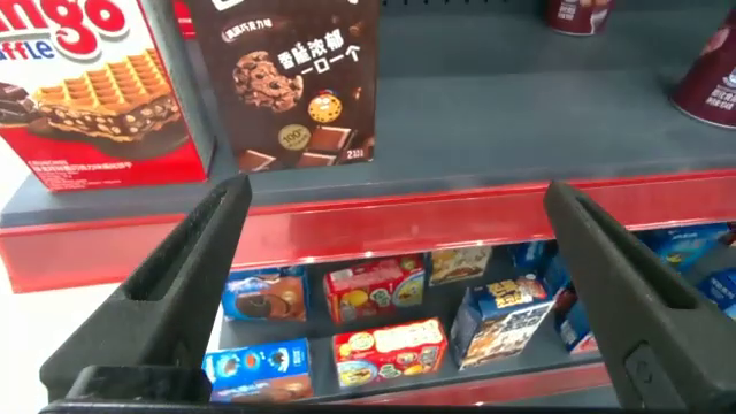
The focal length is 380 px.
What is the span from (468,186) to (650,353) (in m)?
0.178

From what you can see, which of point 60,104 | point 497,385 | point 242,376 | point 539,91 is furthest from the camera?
point 497,385

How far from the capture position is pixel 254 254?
0.784 ft

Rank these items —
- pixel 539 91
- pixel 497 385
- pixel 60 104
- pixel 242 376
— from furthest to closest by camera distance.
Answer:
1. pixel 497 385
2. pixel 242 376
3. pixel 539 91
4. pixel 60 104

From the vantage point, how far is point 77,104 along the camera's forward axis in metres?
0.191

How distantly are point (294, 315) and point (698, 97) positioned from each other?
535mm

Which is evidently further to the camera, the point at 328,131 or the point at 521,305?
the point at 521,305

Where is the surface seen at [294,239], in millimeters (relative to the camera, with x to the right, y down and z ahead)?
(-46, 17, 240)

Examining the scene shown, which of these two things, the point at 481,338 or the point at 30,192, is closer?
the point at 30,192

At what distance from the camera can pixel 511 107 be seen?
0.308m

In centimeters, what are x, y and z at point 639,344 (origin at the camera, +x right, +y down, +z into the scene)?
(5.9, 2.9, 8.1)

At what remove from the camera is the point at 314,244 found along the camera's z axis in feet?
0.796

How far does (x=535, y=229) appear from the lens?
0.839 ft

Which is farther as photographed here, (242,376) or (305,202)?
(242,376)

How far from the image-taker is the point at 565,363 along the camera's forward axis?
55.0 cm

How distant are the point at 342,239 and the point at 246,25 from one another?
0.432 feet

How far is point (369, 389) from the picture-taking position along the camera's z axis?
0.519 m

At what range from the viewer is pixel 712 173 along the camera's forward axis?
0.260m

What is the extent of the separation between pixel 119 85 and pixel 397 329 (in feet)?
1.376

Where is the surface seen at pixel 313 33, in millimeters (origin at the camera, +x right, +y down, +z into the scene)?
(-27, -90, 188)

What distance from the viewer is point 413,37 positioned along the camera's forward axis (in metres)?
0.390

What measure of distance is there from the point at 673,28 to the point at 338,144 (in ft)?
1.544

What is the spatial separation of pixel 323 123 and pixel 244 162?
0.057 m
